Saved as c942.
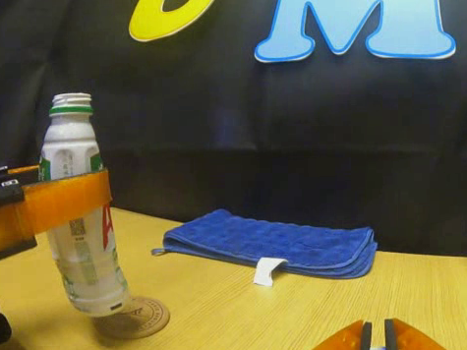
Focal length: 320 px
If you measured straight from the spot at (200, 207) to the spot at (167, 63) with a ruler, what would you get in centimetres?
35.5 centimeters
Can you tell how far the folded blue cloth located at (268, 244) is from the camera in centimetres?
49.0 centimeters
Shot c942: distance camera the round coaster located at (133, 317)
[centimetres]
31.2 centimeters
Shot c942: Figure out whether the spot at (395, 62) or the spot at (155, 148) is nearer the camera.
the spot at (395, 62)
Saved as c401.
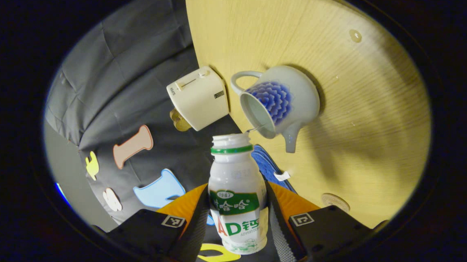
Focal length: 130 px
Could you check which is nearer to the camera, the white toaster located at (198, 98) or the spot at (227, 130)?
the white toaster located at (198, 98)
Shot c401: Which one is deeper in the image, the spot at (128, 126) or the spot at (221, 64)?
the spot at (128, 126)
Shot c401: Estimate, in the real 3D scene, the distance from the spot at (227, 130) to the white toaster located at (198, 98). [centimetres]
25.8 centimeters
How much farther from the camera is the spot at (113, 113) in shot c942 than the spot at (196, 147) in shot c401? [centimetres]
20.9 centimeters
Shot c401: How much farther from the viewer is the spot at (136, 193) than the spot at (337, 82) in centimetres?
36.7 centimeters
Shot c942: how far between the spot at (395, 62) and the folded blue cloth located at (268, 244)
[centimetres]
39.7 centimeters
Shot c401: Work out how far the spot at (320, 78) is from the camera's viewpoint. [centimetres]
9.6 centimeters
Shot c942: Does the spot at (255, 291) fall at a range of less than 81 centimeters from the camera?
yes
